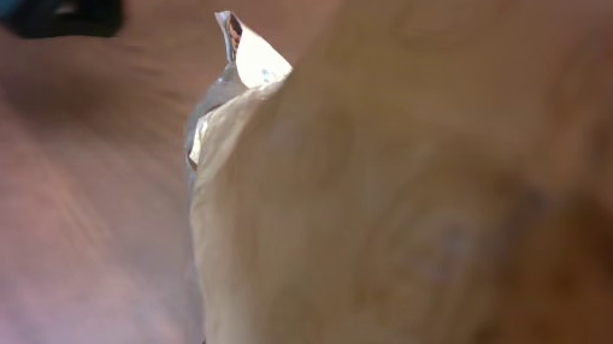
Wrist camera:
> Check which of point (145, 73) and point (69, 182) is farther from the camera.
point (145, 73)
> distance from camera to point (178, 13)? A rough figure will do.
roughly 38cm
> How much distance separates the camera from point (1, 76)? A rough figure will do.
roughly 32cm
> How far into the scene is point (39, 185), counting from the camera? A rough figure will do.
roughly 30cm
